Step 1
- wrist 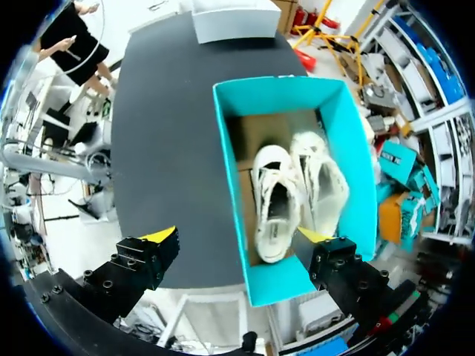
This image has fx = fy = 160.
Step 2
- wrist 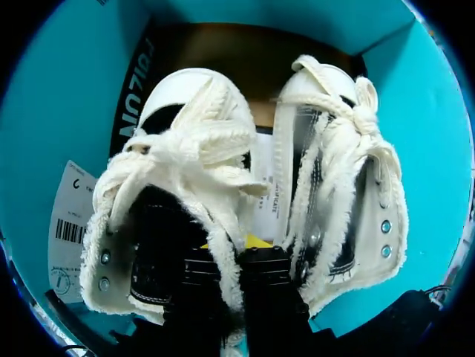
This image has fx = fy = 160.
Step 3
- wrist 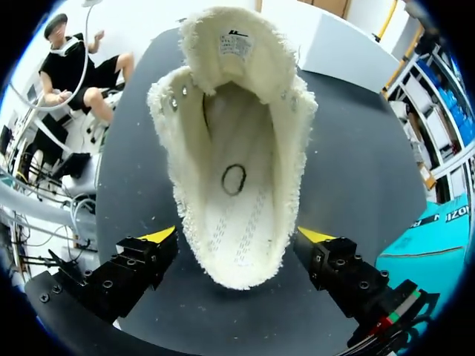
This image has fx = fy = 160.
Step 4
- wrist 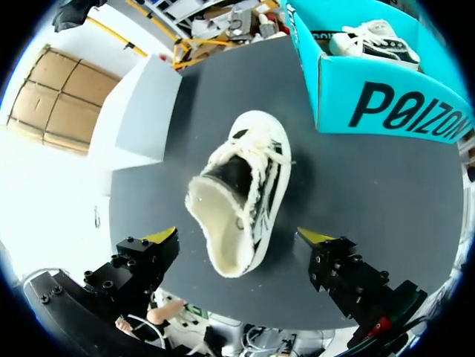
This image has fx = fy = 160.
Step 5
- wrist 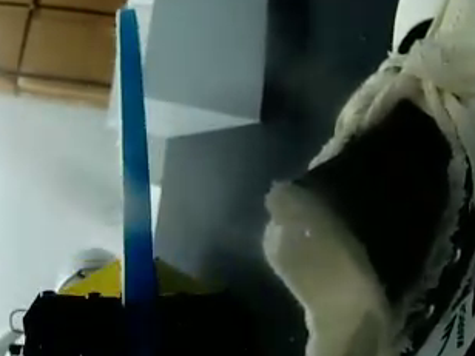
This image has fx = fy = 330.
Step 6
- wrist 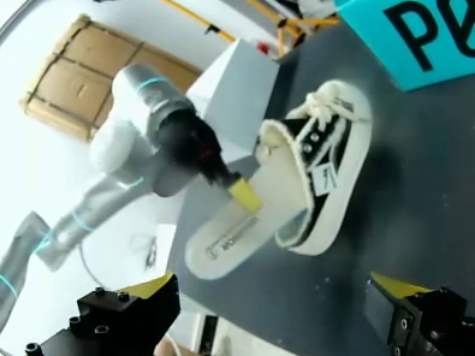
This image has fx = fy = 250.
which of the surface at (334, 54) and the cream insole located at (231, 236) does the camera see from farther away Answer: surface at (334, 54)
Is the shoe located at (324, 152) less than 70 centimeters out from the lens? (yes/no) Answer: Yes.
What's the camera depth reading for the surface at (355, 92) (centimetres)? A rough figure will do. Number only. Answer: 31
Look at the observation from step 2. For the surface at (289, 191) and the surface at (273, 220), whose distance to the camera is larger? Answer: surface at (273, 220)
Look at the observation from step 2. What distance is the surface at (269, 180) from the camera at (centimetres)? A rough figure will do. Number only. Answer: 15
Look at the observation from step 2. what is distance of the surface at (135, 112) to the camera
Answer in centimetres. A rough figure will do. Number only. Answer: 12
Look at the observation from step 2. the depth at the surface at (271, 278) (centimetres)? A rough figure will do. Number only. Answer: 7
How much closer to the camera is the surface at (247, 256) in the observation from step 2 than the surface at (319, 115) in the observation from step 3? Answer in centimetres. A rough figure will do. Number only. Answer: 13
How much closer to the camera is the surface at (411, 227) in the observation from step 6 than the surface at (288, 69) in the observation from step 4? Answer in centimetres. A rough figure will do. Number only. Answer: 5
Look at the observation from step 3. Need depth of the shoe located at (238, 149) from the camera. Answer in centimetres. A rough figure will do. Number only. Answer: 16
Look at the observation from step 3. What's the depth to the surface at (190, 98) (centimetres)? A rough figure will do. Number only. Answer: 11
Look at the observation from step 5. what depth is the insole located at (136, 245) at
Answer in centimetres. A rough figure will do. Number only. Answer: 7
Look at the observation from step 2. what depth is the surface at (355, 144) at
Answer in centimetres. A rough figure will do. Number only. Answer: 6
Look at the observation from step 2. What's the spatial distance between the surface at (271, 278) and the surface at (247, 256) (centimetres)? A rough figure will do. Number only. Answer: 2
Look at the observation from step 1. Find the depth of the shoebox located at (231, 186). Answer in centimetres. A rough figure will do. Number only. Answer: 22
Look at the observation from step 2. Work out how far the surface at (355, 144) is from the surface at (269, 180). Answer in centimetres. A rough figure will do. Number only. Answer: 9
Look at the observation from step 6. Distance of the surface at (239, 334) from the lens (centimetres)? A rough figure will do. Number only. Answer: 145
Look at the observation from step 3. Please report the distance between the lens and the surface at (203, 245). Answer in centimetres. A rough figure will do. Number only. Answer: 10
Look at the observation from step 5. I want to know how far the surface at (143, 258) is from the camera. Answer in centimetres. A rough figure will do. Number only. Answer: 7
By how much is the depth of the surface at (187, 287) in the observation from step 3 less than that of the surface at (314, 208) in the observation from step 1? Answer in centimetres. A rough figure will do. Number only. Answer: 16
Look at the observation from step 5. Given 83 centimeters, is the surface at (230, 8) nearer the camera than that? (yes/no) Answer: Yes.
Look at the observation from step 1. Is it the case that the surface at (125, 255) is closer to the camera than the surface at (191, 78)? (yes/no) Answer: Yes.
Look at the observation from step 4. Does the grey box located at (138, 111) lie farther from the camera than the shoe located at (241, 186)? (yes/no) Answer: Yes.
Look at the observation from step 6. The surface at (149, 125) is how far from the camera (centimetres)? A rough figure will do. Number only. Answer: 36
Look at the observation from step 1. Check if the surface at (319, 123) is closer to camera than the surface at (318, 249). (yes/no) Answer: No.
